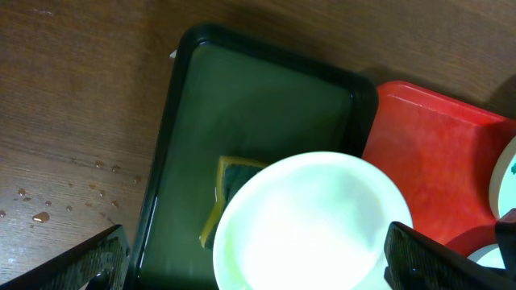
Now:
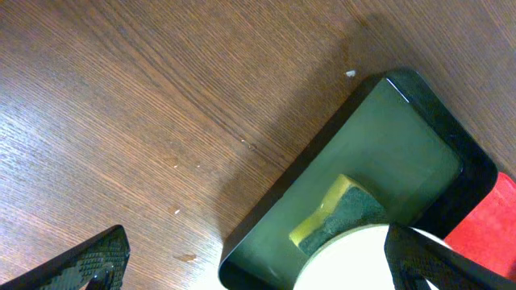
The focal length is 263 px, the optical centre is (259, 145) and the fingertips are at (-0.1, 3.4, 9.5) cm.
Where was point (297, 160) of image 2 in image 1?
[155, 161]
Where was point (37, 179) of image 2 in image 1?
out of view
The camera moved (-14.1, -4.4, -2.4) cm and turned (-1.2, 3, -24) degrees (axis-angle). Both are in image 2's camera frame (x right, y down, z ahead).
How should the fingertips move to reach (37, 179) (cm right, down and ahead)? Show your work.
In image 1: out of view, so can't triangulate
Depth ≈ 23.9 cm
Right of the camera ≈ -20.5 cm
Down from the camera ≈ 3.1 cm
From the fingertips = (right, down, depth) - fingertips = (-20.5, 3.1, 23.9) - (-0.1, 3.4, 9.5) = (-20.4, -0.3, 14.4) cm
Between the fingers? no
